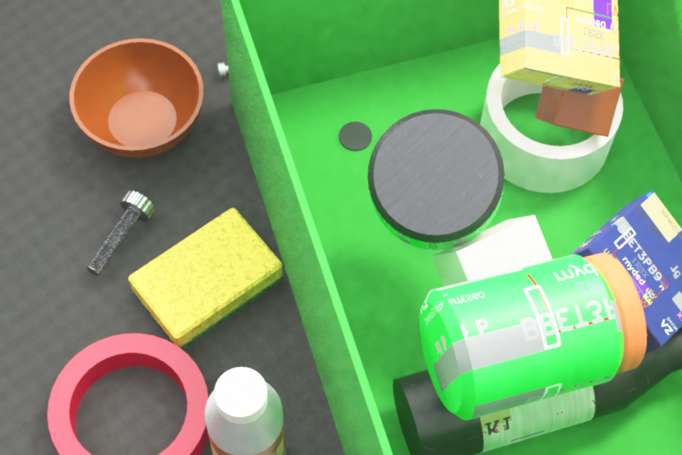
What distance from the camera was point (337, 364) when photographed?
0.764m

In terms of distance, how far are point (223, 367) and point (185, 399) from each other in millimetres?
34

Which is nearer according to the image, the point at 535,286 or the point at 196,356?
the point at 535,286

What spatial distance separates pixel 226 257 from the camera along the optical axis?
2.904 ft

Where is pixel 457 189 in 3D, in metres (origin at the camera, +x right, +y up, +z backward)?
(0.071, 0.023, -0.796)

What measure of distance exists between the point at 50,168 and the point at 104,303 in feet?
0.387

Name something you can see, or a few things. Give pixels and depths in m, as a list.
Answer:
- cube (579,109): 0.877 m
- sponge (206,278): 0.877 m

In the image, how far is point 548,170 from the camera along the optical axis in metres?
0.905

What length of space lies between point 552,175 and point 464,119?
13.4 centimetres

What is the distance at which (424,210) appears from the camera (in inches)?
31.29

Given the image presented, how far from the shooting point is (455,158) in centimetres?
79.9

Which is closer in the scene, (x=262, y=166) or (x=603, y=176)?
(x=262, y=166)

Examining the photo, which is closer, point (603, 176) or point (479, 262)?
point (479, 262)

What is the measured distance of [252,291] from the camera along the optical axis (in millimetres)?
883

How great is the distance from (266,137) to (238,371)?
0.511 feet

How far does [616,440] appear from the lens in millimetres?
851

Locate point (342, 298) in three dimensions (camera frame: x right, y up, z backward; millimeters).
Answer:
(1, -49, -896)

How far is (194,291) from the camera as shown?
0.873 m
